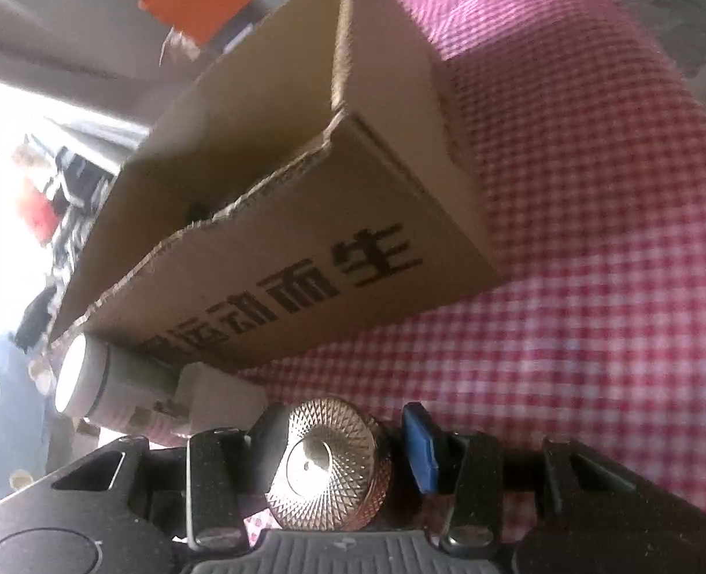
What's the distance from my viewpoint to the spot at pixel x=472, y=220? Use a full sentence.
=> The scene depth at the spot at pixel x=472, y=220 is 16.8 cm.
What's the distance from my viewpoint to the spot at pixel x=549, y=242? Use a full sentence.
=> The scene depth at the spot at pixel x=549, y=242 is 17.0 cm.
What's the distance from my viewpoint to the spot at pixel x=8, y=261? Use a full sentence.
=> The scene depth at the spot at pixel x=8, y=261 is 168.5 cm.
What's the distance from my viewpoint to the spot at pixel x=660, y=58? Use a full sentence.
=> The scene depth at the spot at pixel x=660, y=58 is 16.1 cm.
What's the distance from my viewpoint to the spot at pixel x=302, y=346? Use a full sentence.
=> The scene depth at the spot at pixel x=302, y=346 is 23.1 cm.
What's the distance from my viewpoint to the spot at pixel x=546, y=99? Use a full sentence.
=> The scene depth at the spot at pixel x=546, y=99 is 20.1 cm.
